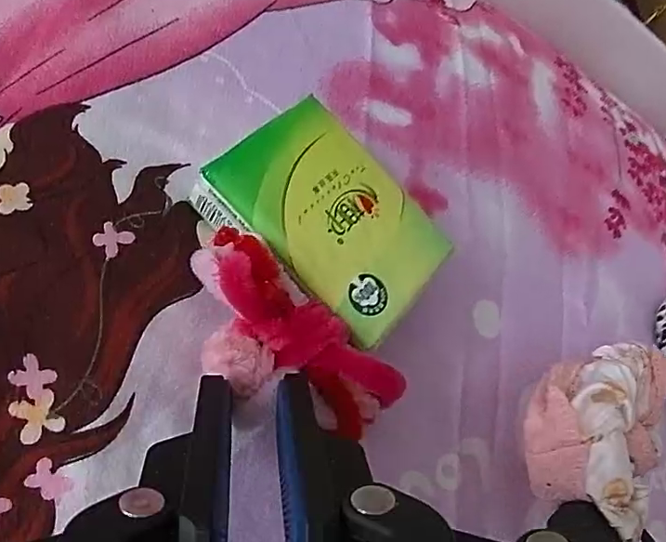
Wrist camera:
Estimate, in the real 3D scene, the distance from pixel [660, 161] to pixel [322, 516]. Answer in a sentence.
Answer:
I get 332 mm.
please estimate depth for pixel [660, 161]
Answer in a sentence.
Answer:
It's roughly 315 mm from the lens.
So how far away from us is pixel [21, 390] in this picture? Tell me briefly.
Answer:
118 mm.
Work out how far pixel [20, 286] is from the camera's viewpoint. Tell me briefly.
Answer:
About 126 mm.
